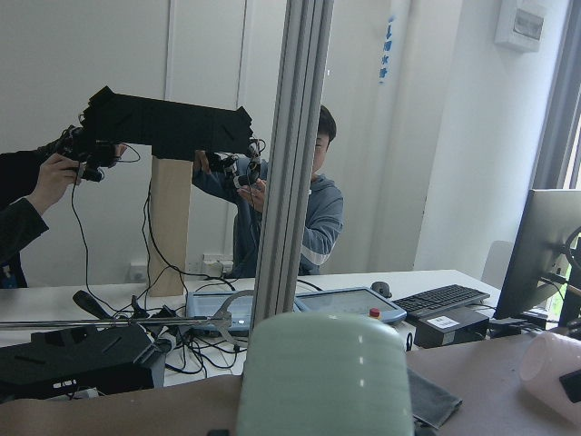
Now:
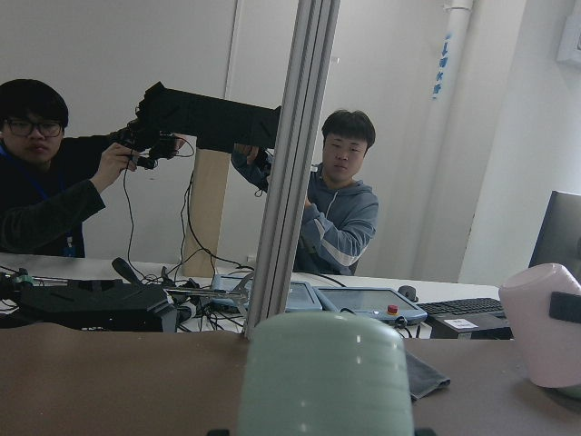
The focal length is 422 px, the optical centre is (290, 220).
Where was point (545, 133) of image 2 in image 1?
[486, 114]
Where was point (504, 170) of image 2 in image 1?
[451, 152]
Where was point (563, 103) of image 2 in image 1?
[502, 84]
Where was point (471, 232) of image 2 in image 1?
[424, 215]
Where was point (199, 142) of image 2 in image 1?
[156, 151]
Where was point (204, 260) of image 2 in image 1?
[172, 278]
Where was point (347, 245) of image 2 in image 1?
[318, 244]
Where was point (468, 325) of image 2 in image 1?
[450, 323]
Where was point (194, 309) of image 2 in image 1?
[174, 340]
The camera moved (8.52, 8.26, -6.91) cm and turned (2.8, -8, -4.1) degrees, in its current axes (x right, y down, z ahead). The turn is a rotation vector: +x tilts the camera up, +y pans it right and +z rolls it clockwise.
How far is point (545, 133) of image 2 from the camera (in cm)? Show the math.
In image 1: (486, 114)
Lens distortion: small
Corrected for the turn = (486, 114) rotated by (-2.8, 8, 4.1) degrees = (568, 145)
Disparity in x = 568 - 545 = 23 px
Pixels from centre = 568 - 290 = 278 px
Depth = (focal length * move right - pixels from centre * move ahead) / disparity = (422 * 8.52 - 278 * (-6.91)) / 23 = (3595.44 - (-1920.98)) / 23 = 5516.42 / 23 = 239.8 cm
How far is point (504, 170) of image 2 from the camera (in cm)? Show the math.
In image 1: (451, 152)
Lens distortion: small
Corrected for the turn = (451, 152) rotated by (-2.8, 8, 4.1) degrees = (526, 184)
Disparity in x = 526 - 504 = 22 px
Pixels from centre = 526 - 290 = 236 px
Depth = (focal length * move right - pixels from centre * move ahead) / disparity = (422 * 8.52 - 236 * (-6.91)) / 22 = (3595.44 - (-1630.76)) / 22 = 5226.2 / 22 = 237.6 cm
